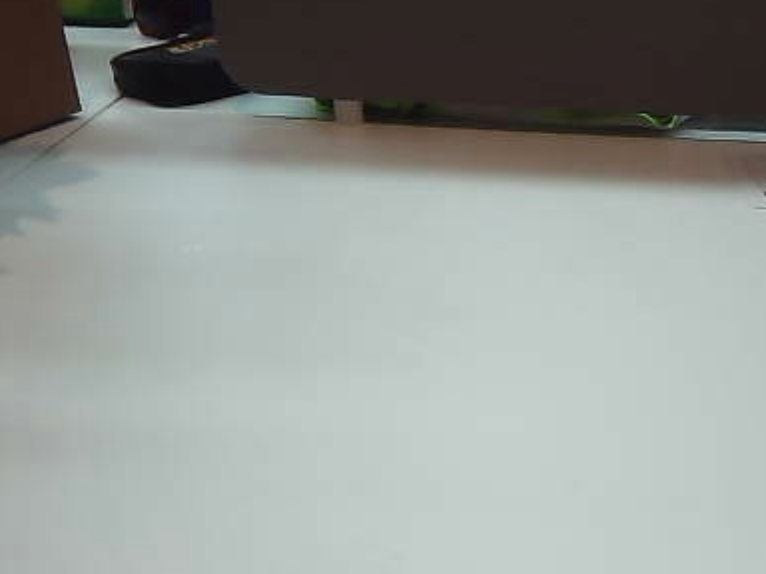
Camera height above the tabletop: 22.7 cm.
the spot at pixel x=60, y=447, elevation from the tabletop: 0.0 cm.
